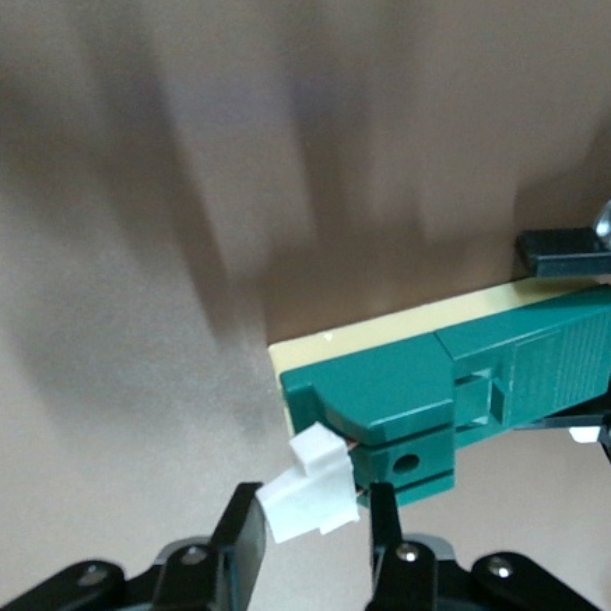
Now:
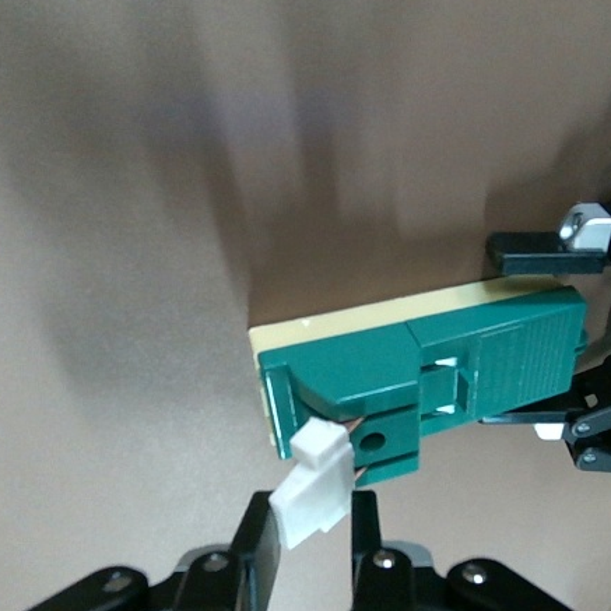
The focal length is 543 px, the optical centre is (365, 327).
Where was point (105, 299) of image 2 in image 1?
[116, 325]
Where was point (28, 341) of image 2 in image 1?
[37, 372]
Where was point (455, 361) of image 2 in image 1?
[488, 372]
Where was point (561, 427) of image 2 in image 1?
[597, 429]
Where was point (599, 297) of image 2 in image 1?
out of view
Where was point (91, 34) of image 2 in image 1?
[84, 42]
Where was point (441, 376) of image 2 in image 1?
[474, 388]
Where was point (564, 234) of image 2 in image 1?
[601, 230]
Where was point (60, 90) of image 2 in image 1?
[54, 105]
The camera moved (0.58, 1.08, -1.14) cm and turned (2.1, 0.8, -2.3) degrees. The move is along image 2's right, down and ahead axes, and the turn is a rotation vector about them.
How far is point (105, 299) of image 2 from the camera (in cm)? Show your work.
Same point in image 1: (116, 325)
Lens distortion: small
Corrected for the turn = (116, 325) rotated by (-2.1, -0.8, 2.3) degrees = (107, 335)
Shift in y = 335 - 299 = 36 px
Pixels from centre = 335 - 327 = 8 px
Depth = (focal length × move down - pixels from centre × move ahead) / shift = (543 × 1.08 - 8 × (-1.14)) / 36 = (586.44 - (-9.12)) / 36 = 595.56 / 36 = 16.5 cm
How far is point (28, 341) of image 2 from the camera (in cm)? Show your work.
Same point in image 1: (37, 372)
Lens distortion: small
Corrected for the turn = (37, 372) rotated by (-2.1, -0.8, 2.3) degrees = (23, 379)
Shift in y = 379 - 341 = 38 px
Pixels from centre = 379 - 327 = 52 px
Depth = (focal length × move down - pixels from centre × move ahead) / shift = (543 × 1.08 - 52 × (-1.14)) / 38 = (586.44 - (-59.28)) / 38 = 645.72 / 38 = 17.0 cm
